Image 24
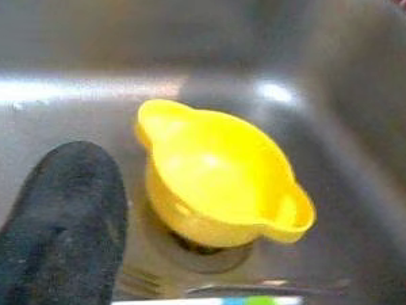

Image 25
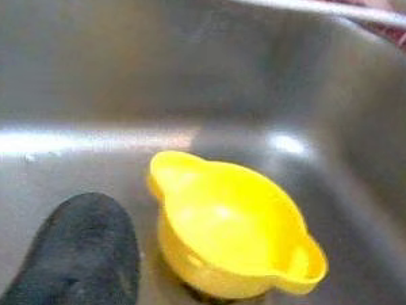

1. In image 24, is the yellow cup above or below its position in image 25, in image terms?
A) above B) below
A
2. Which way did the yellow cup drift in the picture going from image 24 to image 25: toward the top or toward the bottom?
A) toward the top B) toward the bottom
B
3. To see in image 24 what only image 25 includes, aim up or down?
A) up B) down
A
